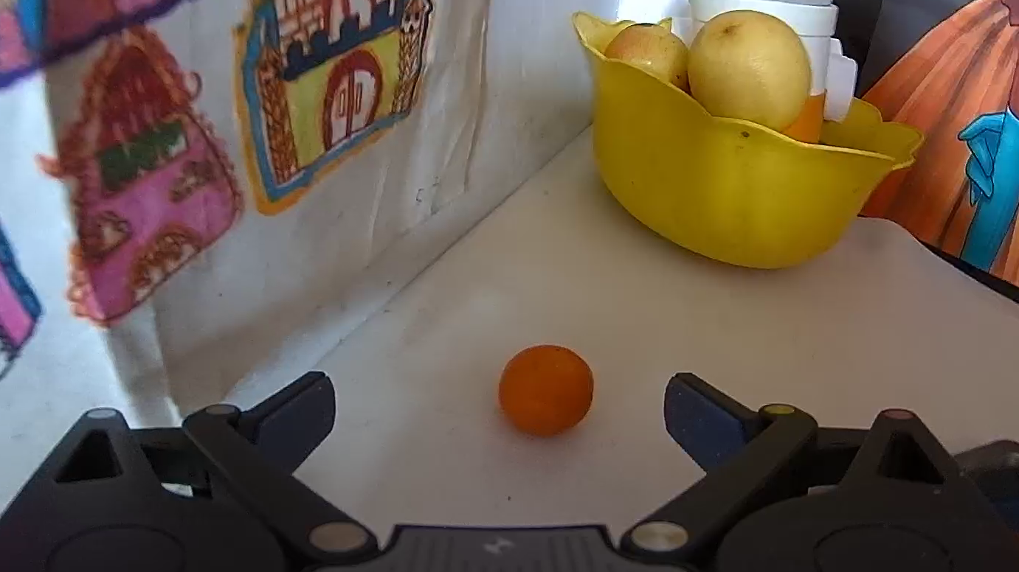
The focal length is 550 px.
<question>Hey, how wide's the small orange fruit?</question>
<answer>Around 3.4cm.</answer>
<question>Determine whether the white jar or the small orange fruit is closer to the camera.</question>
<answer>The small orange fruit.</answer>
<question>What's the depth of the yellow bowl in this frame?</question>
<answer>Around 23.6cm.</answer>
